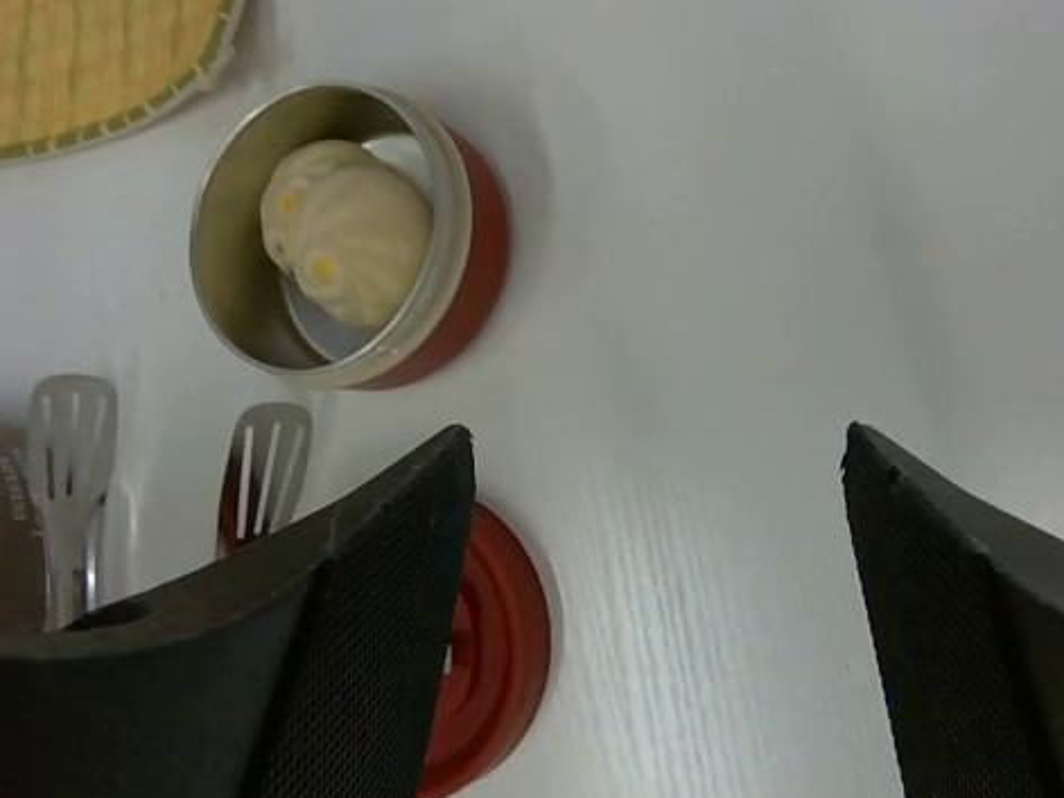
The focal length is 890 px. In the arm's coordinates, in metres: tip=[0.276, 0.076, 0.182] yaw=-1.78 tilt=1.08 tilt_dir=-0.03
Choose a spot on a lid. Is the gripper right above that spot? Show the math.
Lid: pixel (495, 672)
Where the gripper would land: (814, 467)
Offset right in the picture: about -0.114 m
Offset up in the picture: about -0.072 m
Picture right, in the arm's axes = (cos(yaw), sin(yaw)) = (cos(-1.78), sin(-1.78)) = (-0.208, -0.978)
Picture up, in the arm's axes = (-sin(yaw), cos(yaw)) = (0.978, -0.208)
Move = offset right * picture right + offset up * picture up = -0.114 * (-0.208, -0.978) + (-0.072) * (0.978, -0.208) = (-0.047, 0.126) m
New position = tip + move = (0.276, 0.076) + (-0.047, 0.126) = (0.229, 0.202) m
Length of the move = sqrt((-0.047)^2 + 0.126^2) = 0.134 m
Lined up (within 0.02 m)? 0.134 >= 0.02, so no
